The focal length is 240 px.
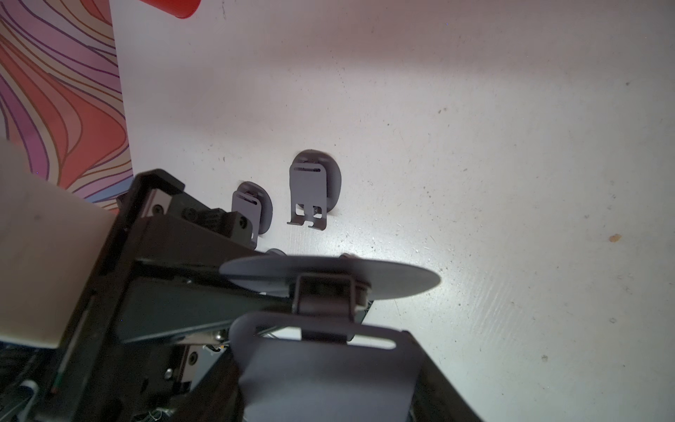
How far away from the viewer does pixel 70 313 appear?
0.095 meters

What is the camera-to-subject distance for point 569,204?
0.223 m

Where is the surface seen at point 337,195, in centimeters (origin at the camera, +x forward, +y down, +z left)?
(33.1, -2.0, -1.6)

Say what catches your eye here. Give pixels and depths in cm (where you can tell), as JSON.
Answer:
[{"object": "plate", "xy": [321, 369]}, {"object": "base disc", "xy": [328, 274], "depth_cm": 8.4}]

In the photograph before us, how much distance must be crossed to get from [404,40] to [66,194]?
0.296 metres

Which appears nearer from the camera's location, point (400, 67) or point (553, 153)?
point (553, 153)

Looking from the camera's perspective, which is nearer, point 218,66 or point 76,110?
point 218,66

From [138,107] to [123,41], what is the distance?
11.4 cm

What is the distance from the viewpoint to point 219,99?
15.41 inches

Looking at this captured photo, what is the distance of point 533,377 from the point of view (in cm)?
27.0

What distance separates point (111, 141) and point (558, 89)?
0.809m

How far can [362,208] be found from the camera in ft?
1.045

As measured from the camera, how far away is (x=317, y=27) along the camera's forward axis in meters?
0.292

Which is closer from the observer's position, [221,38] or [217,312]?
[217,312]

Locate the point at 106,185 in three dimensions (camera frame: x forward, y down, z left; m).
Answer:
(0.584, -0.058, 0.542)

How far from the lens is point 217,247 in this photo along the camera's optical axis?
0.105 m

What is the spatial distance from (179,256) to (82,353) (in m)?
0.044

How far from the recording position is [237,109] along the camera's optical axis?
0.379 meters
